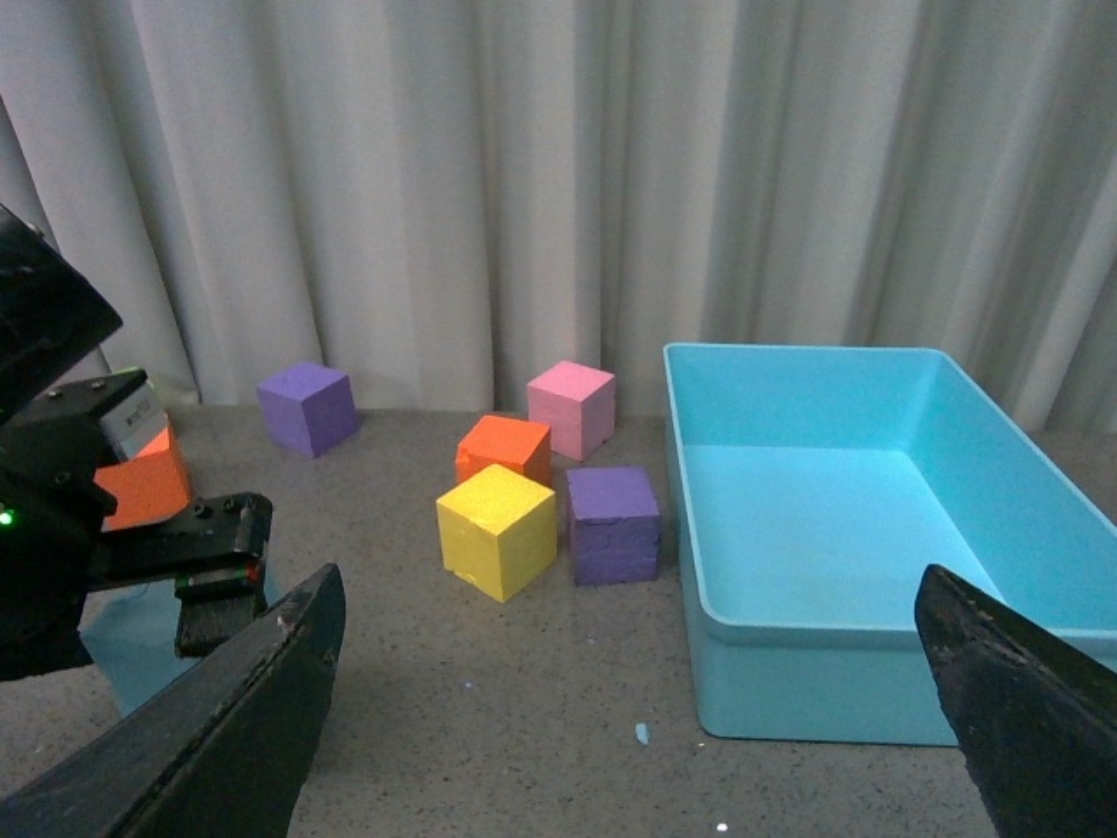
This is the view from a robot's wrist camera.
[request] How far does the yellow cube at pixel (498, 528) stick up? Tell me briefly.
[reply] I'd say 6.5 centimeters.
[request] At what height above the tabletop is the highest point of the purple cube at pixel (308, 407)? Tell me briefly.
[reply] Its top is 6.2 centimeters up.
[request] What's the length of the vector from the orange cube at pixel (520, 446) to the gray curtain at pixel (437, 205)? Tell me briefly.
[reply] About 23.4 centimeters, straight-line.
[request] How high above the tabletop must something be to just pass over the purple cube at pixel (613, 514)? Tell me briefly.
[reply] It reaches 6.3 centimeters.
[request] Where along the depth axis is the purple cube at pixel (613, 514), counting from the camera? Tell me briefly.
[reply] Depth: 46.5 centimeters.
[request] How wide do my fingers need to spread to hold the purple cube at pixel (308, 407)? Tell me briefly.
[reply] Probably around 8.7 centimeters.
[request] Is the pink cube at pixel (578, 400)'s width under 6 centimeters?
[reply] No
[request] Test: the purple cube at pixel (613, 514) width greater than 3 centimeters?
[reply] Yes
